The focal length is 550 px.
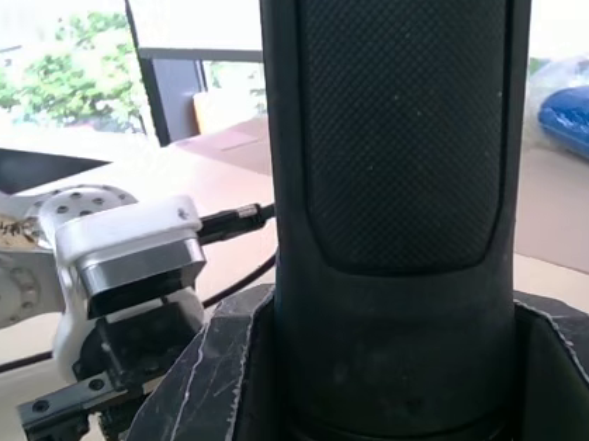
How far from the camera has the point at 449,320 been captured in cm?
6.8

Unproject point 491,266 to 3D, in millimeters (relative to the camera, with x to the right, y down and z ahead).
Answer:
(25, 6, 69)

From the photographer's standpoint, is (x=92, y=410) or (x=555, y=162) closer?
(x=92, y=410)

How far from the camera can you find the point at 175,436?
61 mm

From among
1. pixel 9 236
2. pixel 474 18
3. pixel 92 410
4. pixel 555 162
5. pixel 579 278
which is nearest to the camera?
pixel 474 18

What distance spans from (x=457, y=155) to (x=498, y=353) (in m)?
0.029

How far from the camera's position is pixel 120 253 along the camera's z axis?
186mm

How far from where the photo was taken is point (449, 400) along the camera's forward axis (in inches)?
2.80

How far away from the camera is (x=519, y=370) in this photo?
0.078 metres

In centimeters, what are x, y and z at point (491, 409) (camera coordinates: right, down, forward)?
(2.7, 2.6, 7.4)

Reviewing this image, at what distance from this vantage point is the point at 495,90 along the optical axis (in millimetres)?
64

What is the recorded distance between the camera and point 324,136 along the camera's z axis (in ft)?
0.214

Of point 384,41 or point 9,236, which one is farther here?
point 9,236

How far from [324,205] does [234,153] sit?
0.670 meters

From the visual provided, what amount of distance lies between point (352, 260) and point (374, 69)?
0.88 inches

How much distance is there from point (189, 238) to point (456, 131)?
14.2 cm

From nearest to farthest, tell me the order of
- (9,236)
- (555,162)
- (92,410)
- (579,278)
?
(92,410)
(9,236)
(579,278)
(555,162)

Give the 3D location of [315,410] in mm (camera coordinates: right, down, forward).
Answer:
(3, 26, 76)

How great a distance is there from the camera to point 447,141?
6.3 cm

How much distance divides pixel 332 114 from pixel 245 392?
3.3 centimetres

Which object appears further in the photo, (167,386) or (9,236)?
(9,236)

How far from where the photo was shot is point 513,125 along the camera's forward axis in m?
0.067
